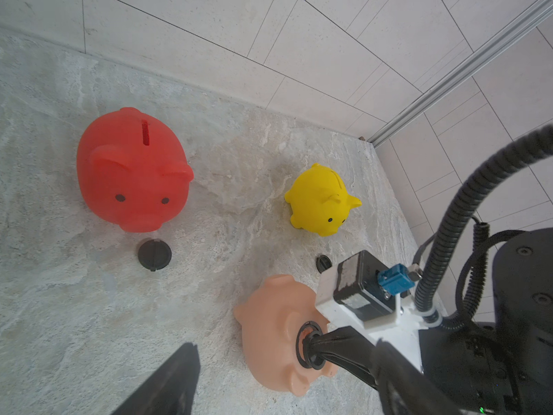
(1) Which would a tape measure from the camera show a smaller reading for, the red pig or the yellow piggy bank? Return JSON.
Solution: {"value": "the red pig"}
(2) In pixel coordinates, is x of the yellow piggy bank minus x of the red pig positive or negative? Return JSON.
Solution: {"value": "positive"}
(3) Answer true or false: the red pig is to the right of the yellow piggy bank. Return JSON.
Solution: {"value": "false"}
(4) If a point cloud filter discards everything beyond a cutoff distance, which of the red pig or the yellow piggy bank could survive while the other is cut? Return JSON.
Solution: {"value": "the red pig"}
